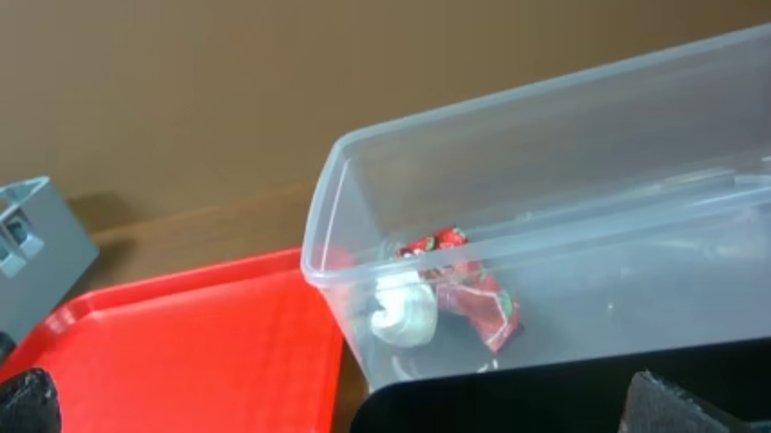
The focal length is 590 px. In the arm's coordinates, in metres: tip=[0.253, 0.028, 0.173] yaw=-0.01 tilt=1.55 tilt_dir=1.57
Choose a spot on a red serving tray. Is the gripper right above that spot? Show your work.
Red serving tray: at (190, 356)
Going straight down, the gripper lands: below the picture
Error right in the picture ≈ -0.177 m
Error up in the picture ≈ 0.261 m
Picture right, in the arm's axes = (cos(yaw), sin(yaw)) = (cos(-0.01), sin(-0.01)) = (1.000, -0.010)
Picture up, in the arm's axes = (-sin(yaw), cos(yaw)) = (0.010, 1.000)
Move = error right * picture right + error up * picture up = -0.177 * (1.000, -0.010) + 0.261 * (0.010, 1.000) = (-0.174, 0.263) m
Target = tip + move = (0.253, 0.028) + (-0.174, 0.263) = (0.079, 0.291) m
Distance to move = sqrt((-0.174)^2 + 0.263^2) = 0.315 m
Lined up (within 0.02 m)? 0.315 >= 0.02, so no
